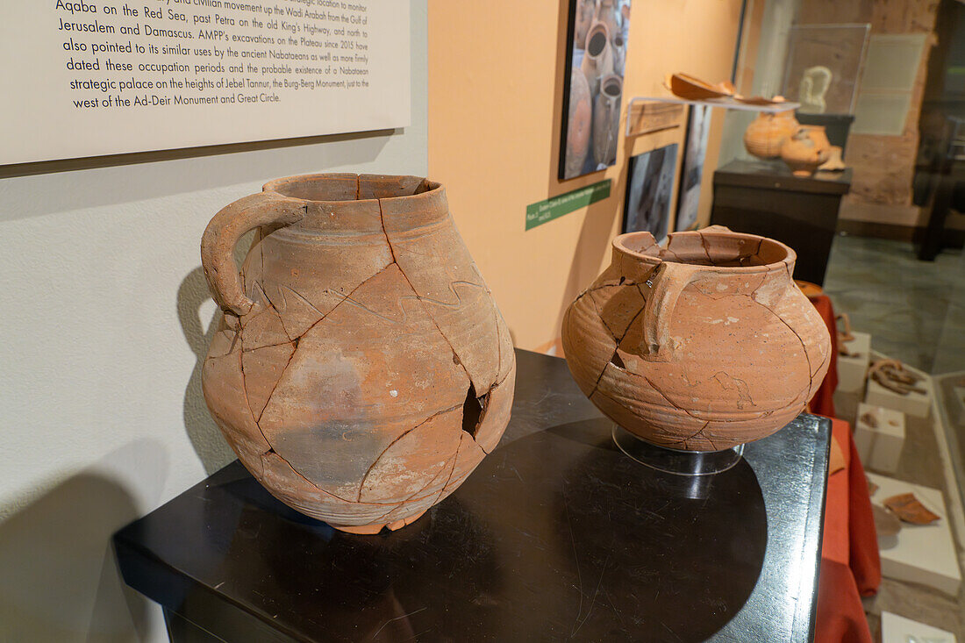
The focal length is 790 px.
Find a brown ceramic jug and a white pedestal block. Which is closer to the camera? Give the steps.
Brown ceramic jug: pixel (355, 347), depth ≈ 54.4 cm
White pedestal block: pixel (919, 540), depth ≈ 136.2 cm
Depths: 54.4 < 136.2
Closer: brown ceramic jug
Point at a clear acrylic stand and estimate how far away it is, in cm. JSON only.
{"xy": [675, 456], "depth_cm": 76.7}
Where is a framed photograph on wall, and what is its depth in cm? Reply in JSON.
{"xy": [650, 192], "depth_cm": 190.1}
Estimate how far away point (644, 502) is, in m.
0.703
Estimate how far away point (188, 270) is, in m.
0.657
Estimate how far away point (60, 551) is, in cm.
61.1
